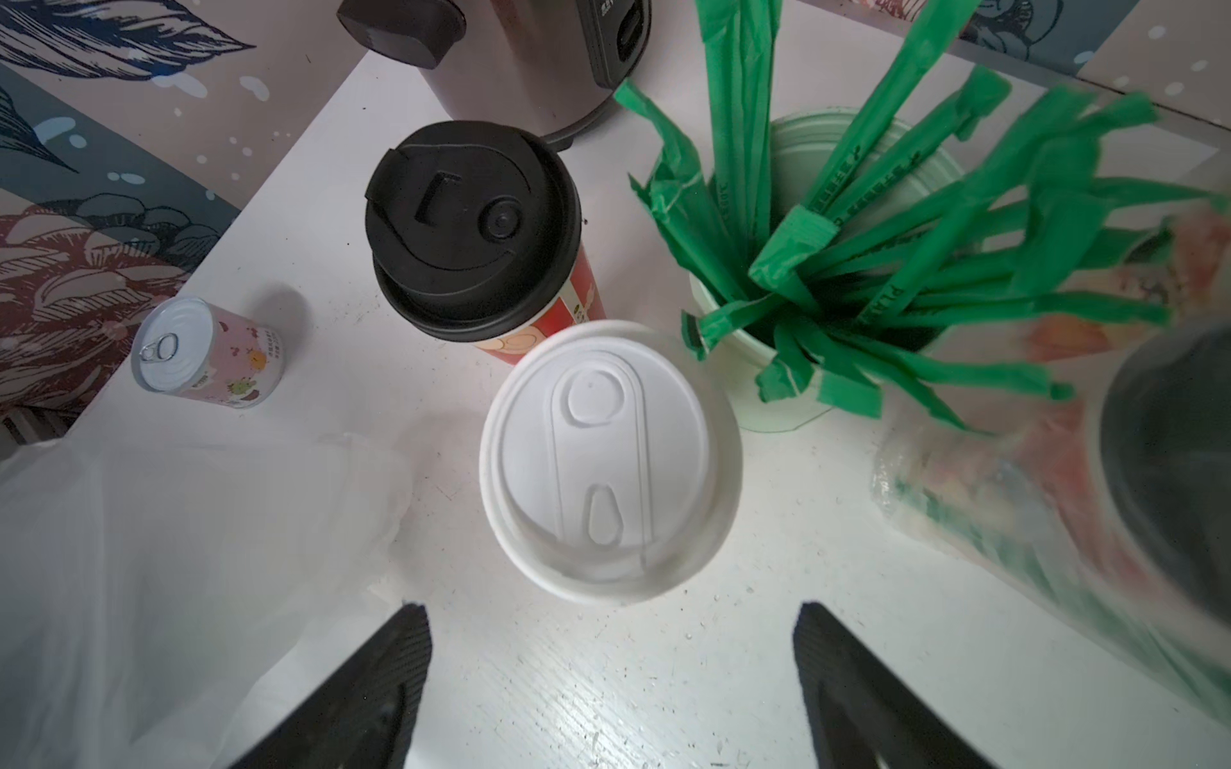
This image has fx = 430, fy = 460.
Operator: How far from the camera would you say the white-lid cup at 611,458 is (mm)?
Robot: 134mm
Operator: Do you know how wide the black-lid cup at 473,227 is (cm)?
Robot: 8.1cm
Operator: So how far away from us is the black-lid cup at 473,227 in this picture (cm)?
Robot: 16.1cm
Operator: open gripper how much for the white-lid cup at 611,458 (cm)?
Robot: 8.7cm
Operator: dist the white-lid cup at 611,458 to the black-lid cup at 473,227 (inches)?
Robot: 3.8in
